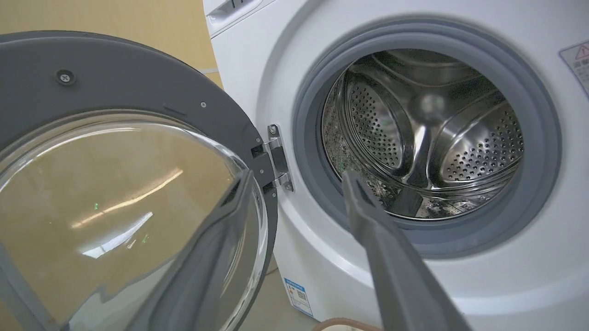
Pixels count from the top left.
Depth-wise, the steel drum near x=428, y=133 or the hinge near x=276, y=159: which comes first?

the hinge

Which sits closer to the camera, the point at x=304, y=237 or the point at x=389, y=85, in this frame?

the point at x=304, y=237

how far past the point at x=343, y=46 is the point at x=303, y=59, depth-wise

0.043 meters

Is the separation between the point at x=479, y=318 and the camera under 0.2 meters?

no

